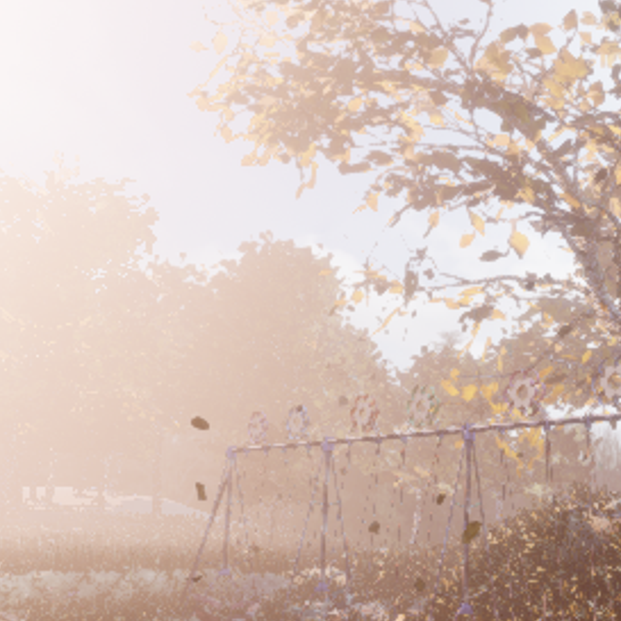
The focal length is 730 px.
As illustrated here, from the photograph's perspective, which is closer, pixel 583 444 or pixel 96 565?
pixel 96 565

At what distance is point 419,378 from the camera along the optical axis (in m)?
70.9

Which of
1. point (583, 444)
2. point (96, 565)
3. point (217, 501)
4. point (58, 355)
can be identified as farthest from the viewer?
point (58, 355)

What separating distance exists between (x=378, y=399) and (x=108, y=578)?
45214 millimetres

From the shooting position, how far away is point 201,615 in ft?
76.5

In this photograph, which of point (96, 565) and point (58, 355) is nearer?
point (96, 565)

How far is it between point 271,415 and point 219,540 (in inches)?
468

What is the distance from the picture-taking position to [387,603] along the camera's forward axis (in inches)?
1147

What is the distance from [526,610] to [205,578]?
17.3 m

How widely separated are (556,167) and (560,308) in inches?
785

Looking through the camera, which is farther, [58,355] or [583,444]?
[58,355]

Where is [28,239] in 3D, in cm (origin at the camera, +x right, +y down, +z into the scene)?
(-2509, -549, 7536)

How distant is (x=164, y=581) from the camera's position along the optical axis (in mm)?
32432

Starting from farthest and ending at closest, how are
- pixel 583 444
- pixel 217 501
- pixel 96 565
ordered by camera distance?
pixel 583 444
pixel 96 565
pixel 217 501

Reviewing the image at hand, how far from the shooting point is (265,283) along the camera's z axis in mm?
67710

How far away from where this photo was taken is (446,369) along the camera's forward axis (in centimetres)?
6945

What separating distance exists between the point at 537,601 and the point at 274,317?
49497 millimetres

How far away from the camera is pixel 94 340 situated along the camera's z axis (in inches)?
3019

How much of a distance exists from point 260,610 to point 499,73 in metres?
22.1

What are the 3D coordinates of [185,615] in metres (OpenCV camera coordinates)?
(-4.45, 11.10, 25.94)

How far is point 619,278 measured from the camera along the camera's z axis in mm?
25717

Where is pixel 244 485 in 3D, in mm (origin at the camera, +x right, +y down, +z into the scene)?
(-4507, 12864, 52625)

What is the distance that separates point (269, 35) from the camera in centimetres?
3159
